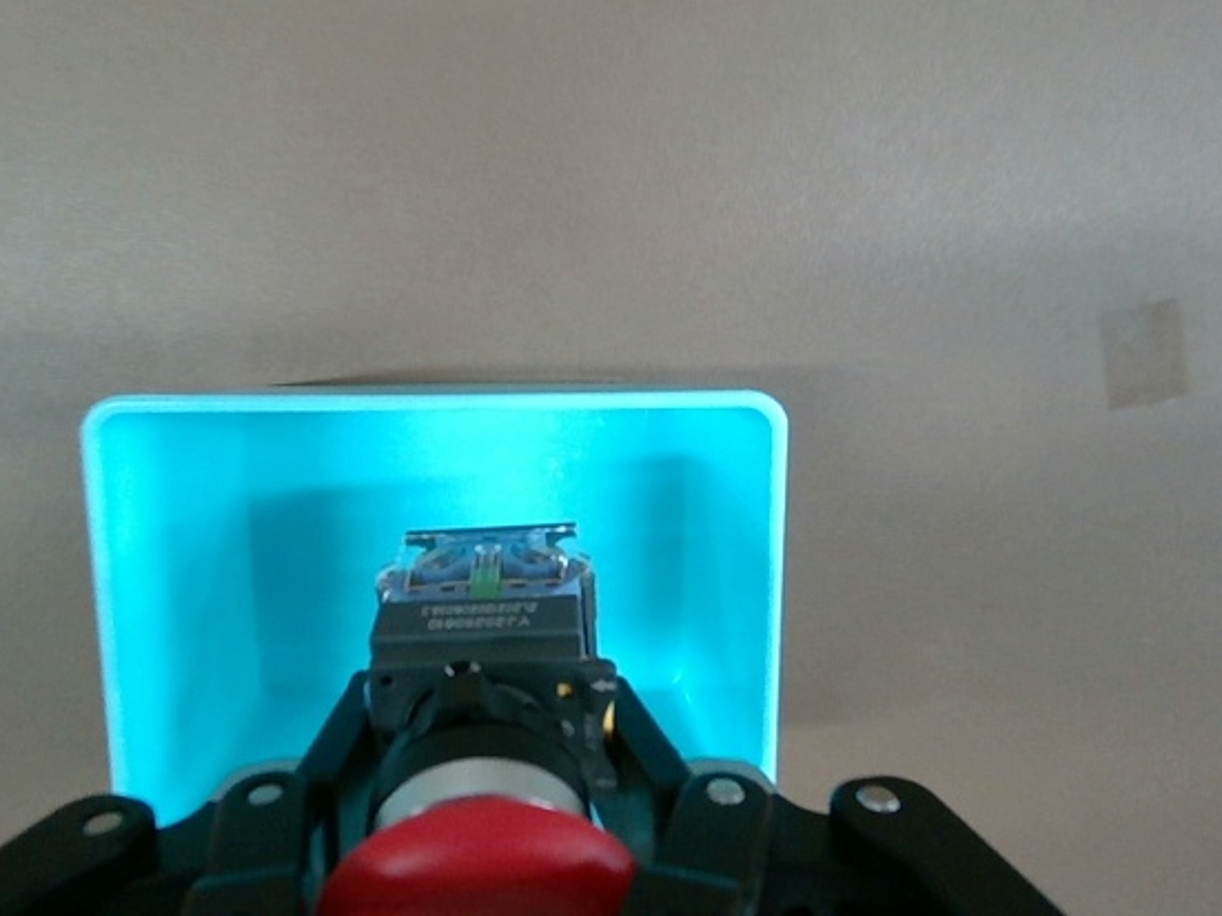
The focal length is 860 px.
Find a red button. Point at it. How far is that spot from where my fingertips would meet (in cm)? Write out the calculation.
Where the fingertips would meet: at (496, 718), depth ≈ 16.4 cm
Red button: at (475, 868), depth ≈ 8.8 cm
Forward = object depth - fingertip depth = 8.8 - 16.4 = -7.6 cm
Right of the fingertips ≈ 0.3 cm
Down from the fingertips ≈ -1.3 cm
Distance = sqrt(forward^2 + right^2 + down^2) = sqrt((-7.6)^2 + 0.3^2 + (-1.3)^2) = 7.7 cm
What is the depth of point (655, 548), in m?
0.251
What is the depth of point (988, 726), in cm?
26.3
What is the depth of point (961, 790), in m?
0.266
